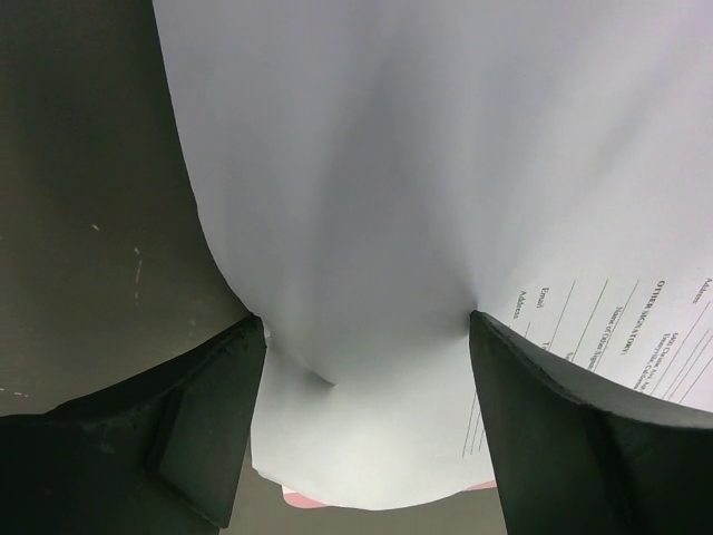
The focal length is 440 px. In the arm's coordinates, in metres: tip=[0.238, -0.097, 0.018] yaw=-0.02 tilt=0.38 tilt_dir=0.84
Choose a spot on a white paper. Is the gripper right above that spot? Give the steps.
White paper: at (404, 164)
Where the gripper would land: (364, 321)
Gap right in the picture ≈ 0.012 m
Gap up in the picture ≈ 0.055 m
Picture right, in the arm's axes = (cos(yaw), sin(yaw)) = (cos(-0.02), sin(-0.02)) = (1.000, -0.020)
Picture up, in the arm's axes = (-sin(yaw), cos(yaw)) = (0.020, 1.000)
Move = gap right × picture right + gap up × picture up = 0.012 × (1.000, -0.020) + 0.055 × (0.020, 1.000) = (0.013, 0.055) m
Target = tip + move = (0.238, -0.097) + (0.013, 0.055) = (0.251, -0.042) m
Length of the move = √(0.013² + 0.055²) = 0.057 m
Lined up (within 0.02 m)? 0.057 ≥ 0.02, so no
